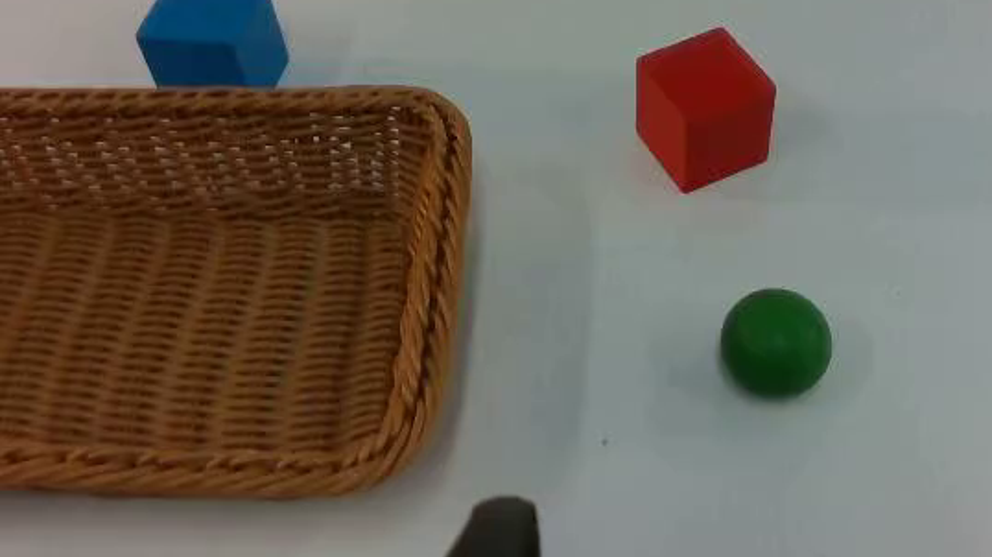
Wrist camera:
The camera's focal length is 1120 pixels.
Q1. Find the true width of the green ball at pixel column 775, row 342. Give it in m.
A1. 0.044 m

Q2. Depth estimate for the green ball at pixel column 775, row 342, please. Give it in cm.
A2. 42.9 cm

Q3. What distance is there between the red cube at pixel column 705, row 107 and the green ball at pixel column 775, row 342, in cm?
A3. 12.4 cm

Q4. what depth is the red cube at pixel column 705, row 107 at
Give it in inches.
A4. 19.7 in

